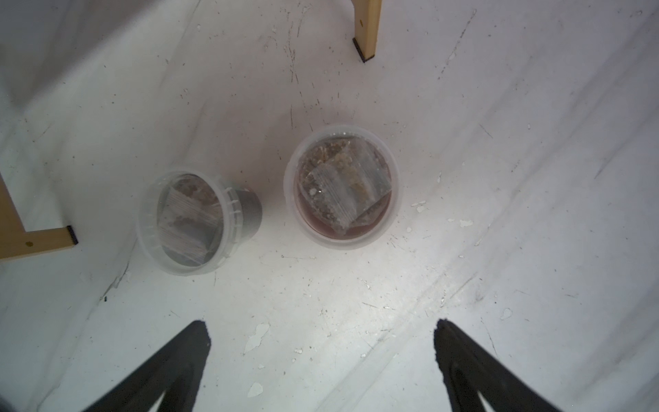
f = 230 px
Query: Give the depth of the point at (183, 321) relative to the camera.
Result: 22.6 centimeters.
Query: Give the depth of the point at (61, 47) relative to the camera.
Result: 23.3 centimeters.
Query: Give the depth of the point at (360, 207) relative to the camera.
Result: 13.7 centimeters.
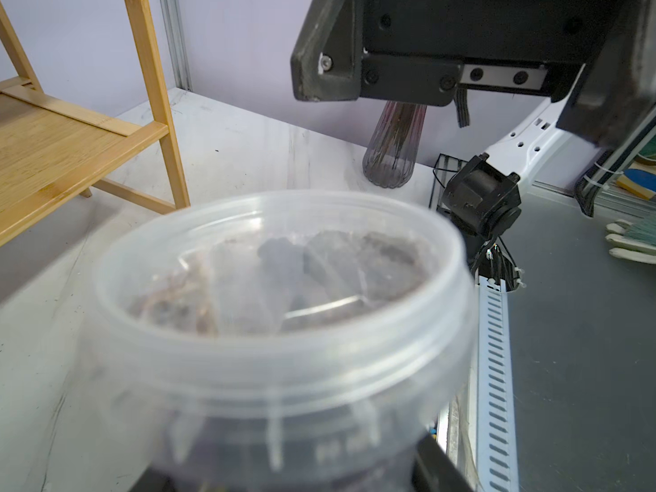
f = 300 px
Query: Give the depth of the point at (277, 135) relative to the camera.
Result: 70.1 centimeters.
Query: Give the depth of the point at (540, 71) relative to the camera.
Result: 15.4 centimeters.
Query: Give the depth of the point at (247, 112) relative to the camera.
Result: 75.5 centimeters.
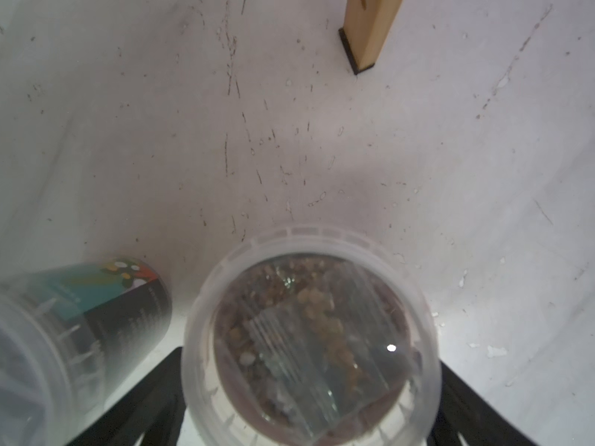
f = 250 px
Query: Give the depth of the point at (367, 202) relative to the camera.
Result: 12.4 centimeters.
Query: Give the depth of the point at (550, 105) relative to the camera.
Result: 11.2 centimeters.
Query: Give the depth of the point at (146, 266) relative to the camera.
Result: 13.5 centimeters.
